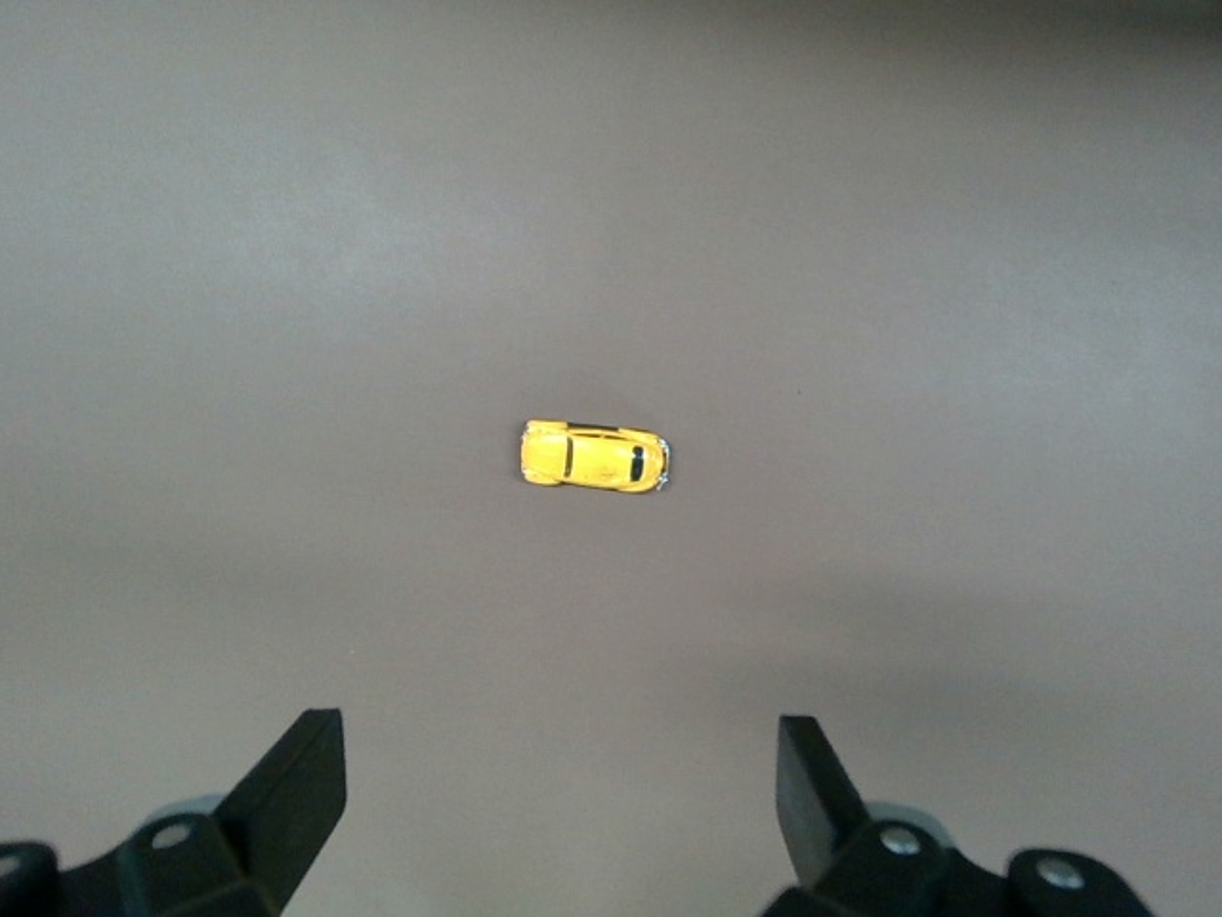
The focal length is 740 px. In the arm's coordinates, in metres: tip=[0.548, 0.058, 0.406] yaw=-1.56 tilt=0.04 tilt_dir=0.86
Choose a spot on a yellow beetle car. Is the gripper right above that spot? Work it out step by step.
Yellow beetle car: pixel (625, 459)
Where the gripper would land: (610, 490)
Offset right in the image ~ 0.011 m
Offset up in the image ~ 0.027 m
Image right, in the arm's axes = (cos(yaw), sin(yaw)) = (cos(-1.56), sin(-1.56)) = (0.011, -1.000)
Image up, in the arm's axes = (-sin(yaw), cos(yaw)) = (1.000, 0.011)
Move = offset right * image right + offset up * image up = 0.011 * (0.011, -1.000) + 0.027 * (1.000, 0.011) = (0.027, -0.011) m
Target = tip + move = (0.548, 0.058) + (0.027, -0.011) = (0.575, 0.047) m
Length of the move = sqrt(0.027**2 + (-0.011)**2) = 0.029 m
Lined up (within 0.02 m)? 0.029 >= 0.02, so no
